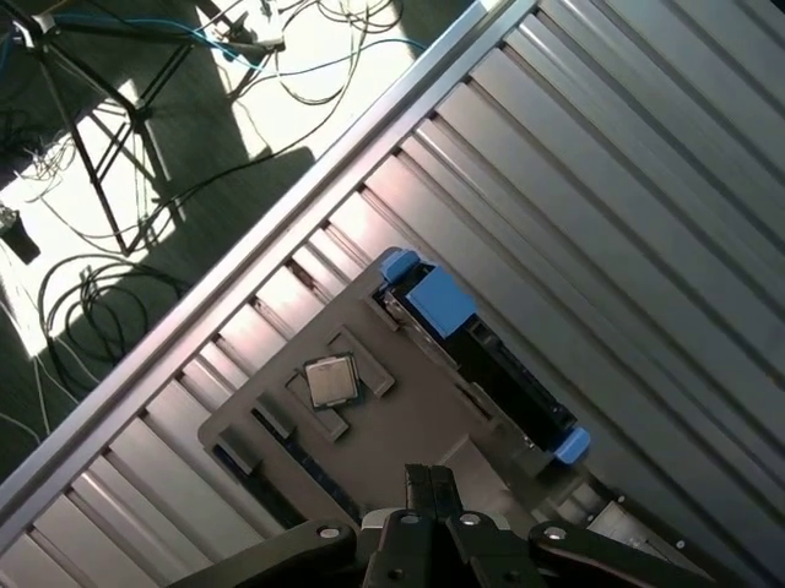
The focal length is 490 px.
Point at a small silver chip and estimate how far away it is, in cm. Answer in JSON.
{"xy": [331, 374], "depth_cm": 35.0}
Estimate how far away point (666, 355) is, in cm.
37.6
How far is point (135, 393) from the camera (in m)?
0.367
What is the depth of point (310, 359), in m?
0.357
